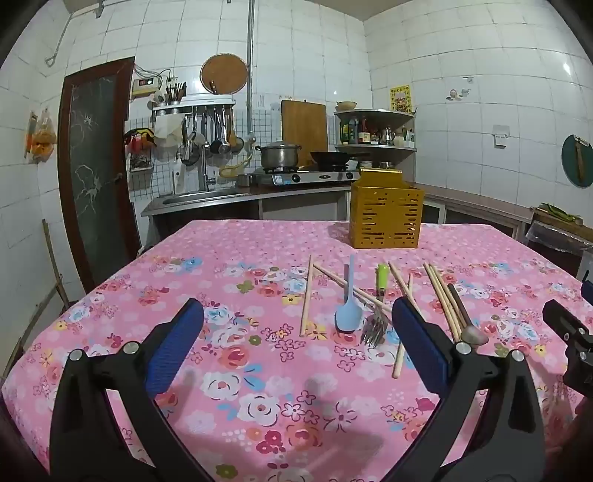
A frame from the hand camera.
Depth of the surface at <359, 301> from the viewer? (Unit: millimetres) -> 291 mm
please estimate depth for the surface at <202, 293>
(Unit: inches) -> 12.1 in
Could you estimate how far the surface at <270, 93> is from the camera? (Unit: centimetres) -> 156.5 cm
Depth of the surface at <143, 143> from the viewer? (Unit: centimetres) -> 118.8 cm
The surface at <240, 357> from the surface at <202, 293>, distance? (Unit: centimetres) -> 13.7 cm
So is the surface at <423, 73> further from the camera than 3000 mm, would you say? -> no
